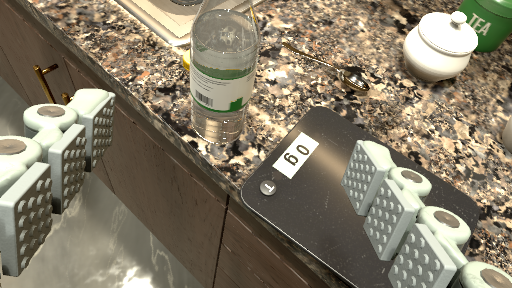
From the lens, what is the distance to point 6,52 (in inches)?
41.40

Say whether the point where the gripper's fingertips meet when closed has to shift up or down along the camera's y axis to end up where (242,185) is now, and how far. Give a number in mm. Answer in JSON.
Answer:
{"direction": "down", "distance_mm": 40}

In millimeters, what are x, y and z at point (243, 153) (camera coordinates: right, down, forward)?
(-14, 11, 434)

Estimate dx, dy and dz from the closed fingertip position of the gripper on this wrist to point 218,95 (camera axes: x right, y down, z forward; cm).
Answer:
(-2.8, -4.9, 21.2)

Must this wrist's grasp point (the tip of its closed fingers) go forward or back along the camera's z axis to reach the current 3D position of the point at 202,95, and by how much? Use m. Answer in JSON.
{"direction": "forward", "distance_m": 0.220}

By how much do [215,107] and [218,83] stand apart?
0.04 m

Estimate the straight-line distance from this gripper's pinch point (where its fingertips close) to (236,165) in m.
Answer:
0.28

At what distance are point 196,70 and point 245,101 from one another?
6.3cm

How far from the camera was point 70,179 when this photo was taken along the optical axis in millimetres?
113

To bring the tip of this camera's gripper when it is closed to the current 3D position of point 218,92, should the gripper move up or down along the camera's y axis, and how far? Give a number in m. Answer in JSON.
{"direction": "up", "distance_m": 0.051}

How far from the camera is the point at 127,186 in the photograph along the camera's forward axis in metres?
0.99

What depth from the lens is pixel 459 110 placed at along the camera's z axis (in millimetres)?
520

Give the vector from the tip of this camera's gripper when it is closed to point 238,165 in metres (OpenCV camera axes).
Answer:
(-0.012, 0.021, 0.275)

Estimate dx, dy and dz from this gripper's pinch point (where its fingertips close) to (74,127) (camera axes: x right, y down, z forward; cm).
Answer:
(-4.7, -0.8, -3.4)

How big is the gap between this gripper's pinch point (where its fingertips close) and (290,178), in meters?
0.26

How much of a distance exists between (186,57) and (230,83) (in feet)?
0.54

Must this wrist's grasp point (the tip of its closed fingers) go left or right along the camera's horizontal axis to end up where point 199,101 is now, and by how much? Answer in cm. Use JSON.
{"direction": "left", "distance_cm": 4.9}

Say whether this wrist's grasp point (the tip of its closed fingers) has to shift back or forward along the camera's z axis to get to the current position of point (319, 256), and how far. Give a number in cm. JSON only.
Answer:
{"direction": "forward", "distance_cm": 21.1}

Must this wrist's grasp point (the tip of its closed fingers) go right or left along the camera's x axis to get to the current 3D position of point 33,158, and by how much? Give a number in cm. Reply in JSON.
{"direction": "left", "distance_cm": 4.9}

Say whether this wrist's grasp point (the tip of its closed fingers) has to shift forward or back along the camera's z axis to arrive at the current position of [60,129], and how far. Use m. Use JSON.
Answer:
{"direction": "back", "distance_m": 0.035}
